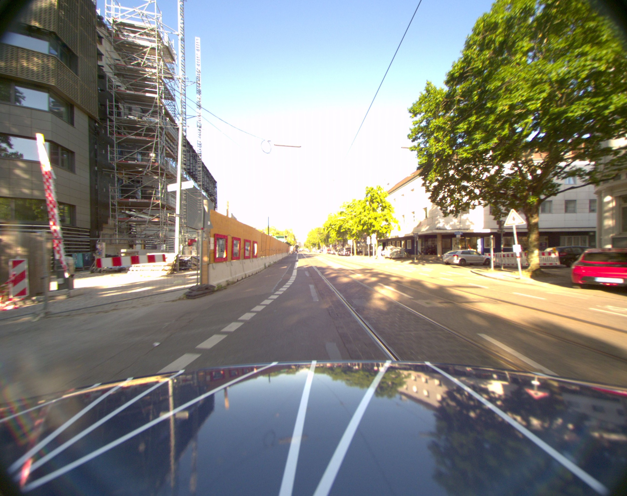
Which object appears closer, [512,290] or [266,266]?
[512,290]

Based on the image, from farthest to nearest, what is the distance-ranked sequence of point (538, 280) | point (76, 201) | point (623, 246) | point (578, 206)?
point (578, 206)
point (76, 201)
point (623, 246)
point (538, 280)

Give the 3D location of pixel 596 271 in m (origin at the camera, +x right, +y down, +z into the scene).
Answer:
(9.45, 0.70, 7.38)

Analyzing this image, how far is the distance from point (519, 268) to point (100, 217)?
30.6m

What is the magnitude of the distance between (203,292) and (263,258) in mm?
11496

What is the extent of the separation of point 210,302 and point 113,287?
20.9 ft

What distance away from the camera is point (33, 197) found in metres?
12.4

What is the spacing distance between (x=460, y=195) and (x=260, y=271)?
1656 centimetres

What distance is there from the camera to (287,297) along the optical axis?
761 centimetres

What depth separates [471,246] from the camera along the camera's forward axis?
30783mm

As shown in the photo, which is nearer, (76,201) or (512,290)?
(512,290)

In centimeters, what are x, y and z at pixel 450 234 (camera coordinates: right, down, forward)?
(1546, -183, 2510)

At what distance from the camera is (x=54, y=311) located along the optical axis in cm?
595

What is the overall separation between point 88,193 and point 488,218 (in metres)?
37.1

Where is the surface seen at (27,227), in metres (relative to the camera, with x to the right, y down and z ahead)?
(-16.05, -1.29, 12.30)

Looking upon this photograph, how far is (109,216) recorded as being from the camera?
57.5ft

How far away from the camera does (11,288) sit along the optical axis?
19.6ft

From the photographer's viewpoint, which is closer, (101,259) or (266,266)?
(101,259)

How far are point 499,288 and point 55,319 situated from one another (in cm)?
1521

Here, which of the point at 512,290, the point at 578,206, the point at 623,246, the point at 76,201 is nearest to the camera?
the point at 512,290

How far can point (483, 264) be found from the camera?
1934 cm

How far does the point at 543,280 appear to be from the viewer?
33.9 feet

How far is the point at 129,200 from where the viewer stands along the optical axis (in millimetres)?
17325
